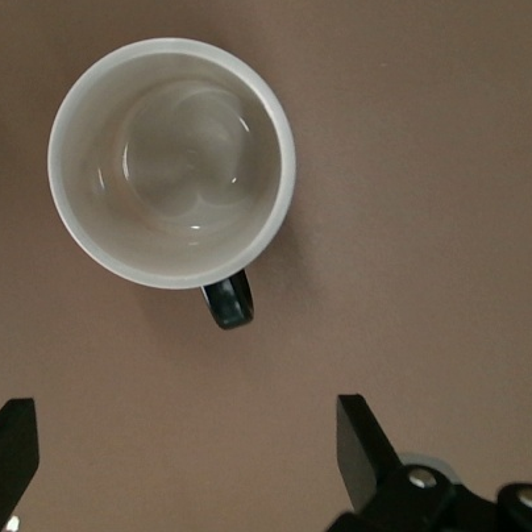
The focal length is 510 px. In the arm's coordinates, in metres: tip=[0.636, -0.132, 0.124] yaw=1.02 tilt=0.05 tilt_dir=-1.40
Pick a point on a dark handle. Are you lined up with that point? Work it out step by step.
Dark handle: pixel (229, 300)
Spot straight below the gripper: (209, 289)
Error right in the picture ≈ 0.013 m
Error up in the picture ≈ 0.014 m (measured parallel to the ground, though from here the point appears below the landing spot)
Picture right, in the arm's axes = (cos(yaw), sin(yaw)) = (cos(1.02), sin(1.02)) = (0.523, 0.852)
Picture up, in the arm's axes = (-sin(yaw), cos(yaw)) = (-0.852, 0.523)
Move = error right × picture right + error up × picture up = 0.013 × (0.523, 0.852) + 0.014 × (-0.852, 0.523) = (-0.005, 0.018) m
Target = tip + move = (0.636, -0.132) + (-0.005, 0.018) = (0.631, -0.114) m
Length of the move = √((-0.005)² + 0.018²) = 0.019 m
Lined up (within 0.02 m)? 0.019 < 0.02, so yes
